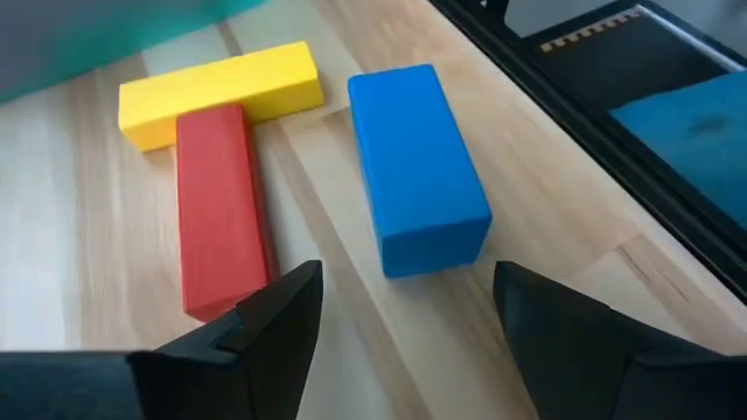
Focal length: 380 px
How far is the blue block near [414, 165] from where the picture was taken? [centimeters] Format: JSON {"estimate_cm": 10.2}
5.3 centimetres wide hole, the blue block near [414, 165] pass or not
Format: JSON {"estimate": true}
what depth is the black frame rail near [607, 153] at
[centimeters] Format: JSON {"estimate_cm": 14.0}
What is the longest dimension of the blue block near [414, 165]? [centimeters] Format: JSON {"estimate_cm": 6.5}
Is the yellow block near [223, 91] nearer to the camera than the red block near [220, 210], or the other way round? Format: JSON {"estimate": "red block"}
